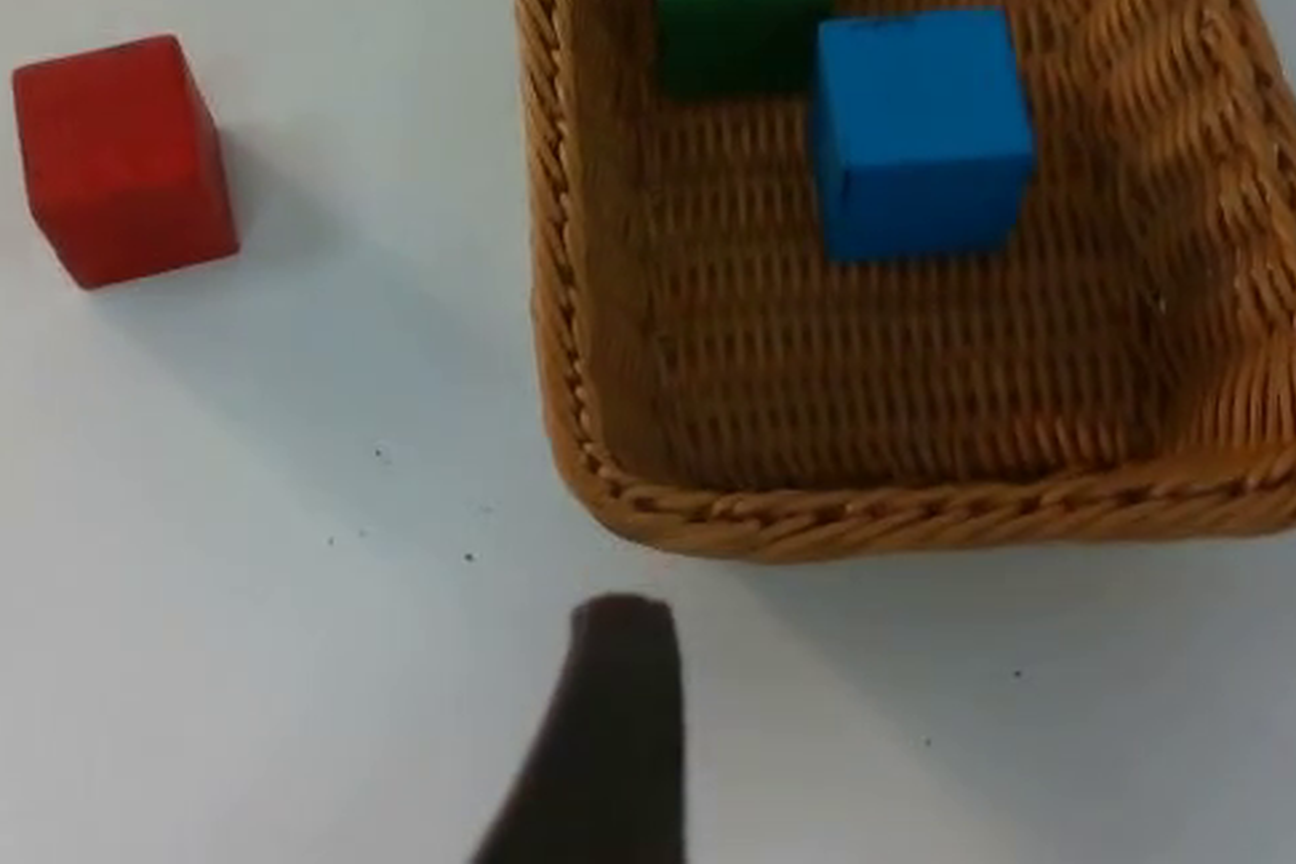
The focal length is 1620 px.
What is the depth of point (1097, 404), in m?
0.445
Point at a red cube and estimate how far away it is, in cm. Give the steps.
Pixel: (116, 132)
Opposite edges: (97, 52), (146, 273)
Span in pixels = sqrt((146 - 97)^2 + (273 - 52)^2) = 226 px
Actual span ≈ 6.6 cm
Depth = focal length * actual span / span in pixels = 1620 * 6.6 / 226 = 47.3 cm
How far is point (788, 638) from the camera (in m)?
0.429
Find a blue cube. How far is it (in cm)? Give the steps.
Pixel: (916, 118)
Opposite edges: (910, 18), (931, 255)
Span in pixels = sqrt((931 - 910)^2 + (255 - 18)^2) = 238 px
Actual span ≈ 6.7 cm
Depth = focal length * actual span / span in pixels = 1620 * 6.7 / 238 = 45.6 cm
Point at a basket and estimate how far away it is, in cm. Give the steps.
Pixel: (1153, 372)
Opposite edges: (525, 115), (1278, 70)
Span in pixels = sqrt((1278 - 525)^2 + (115 - 70)^2) = 754 px
Actual span ≈ 19.6 cm
Depth = focal length * actual span / span in pixels = 1620 * 19.6 / 754 = 42.1 cm
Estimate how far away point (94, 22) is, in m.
0.535
